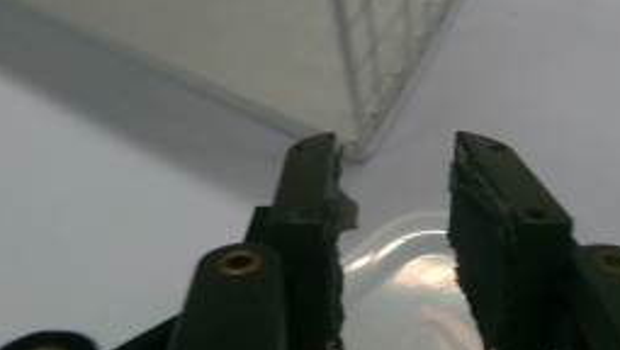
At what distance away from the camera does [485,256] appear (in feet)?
0.27

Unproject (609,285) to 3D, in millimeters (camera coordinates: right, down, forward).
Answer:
(37, 14, 64)

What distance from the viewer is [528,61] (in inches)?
10.41

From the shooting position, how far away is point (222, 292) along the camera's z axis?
0.225 feet

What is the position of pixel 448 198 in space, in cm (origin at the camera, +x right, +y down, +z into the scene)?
(6.5, 1.1, 24.0)

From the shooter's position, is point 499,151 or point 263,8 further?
point 263,8

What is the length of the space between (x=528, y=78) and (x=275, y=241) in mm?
223

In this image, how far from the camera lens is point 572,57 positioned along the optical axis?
26.1cm

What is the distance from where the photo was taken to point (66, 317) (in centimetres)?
25.3

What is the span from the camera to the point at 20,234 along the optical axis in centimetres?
27.6

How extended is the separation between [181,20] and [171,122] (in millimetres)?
62

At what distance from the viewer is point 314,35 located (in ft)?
0.93

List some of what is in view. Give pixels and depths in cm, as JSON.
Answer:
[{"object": "glossy tub lid", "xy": [409, 341], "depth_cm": 21.7}]

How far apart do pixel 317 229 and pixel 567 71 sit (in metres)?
0.23

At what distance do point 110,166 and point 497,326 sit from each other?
9.74 inches

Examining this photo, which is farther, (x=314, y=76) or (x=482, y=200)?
(x=314, y=76)

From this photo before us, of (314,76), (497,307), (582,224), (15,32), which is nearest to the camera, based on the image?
(497,307)

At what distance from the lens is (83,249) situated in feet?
0.88
